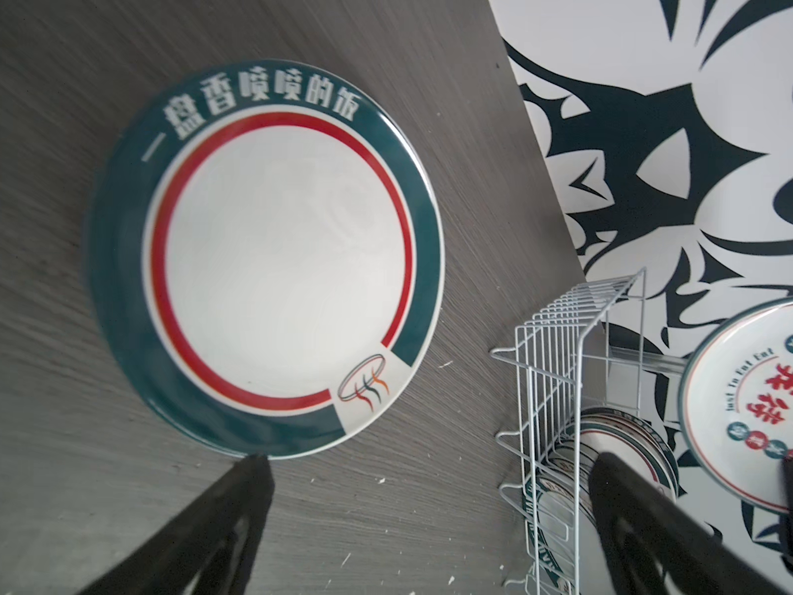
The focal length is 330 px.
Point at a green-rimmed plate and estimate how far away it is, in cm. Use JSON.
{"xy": [263, 244], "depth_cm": 17.4}
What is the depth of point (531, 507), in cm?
49.6
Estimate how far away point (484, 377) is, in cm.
40.6
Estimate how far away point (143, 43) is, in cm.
15.6
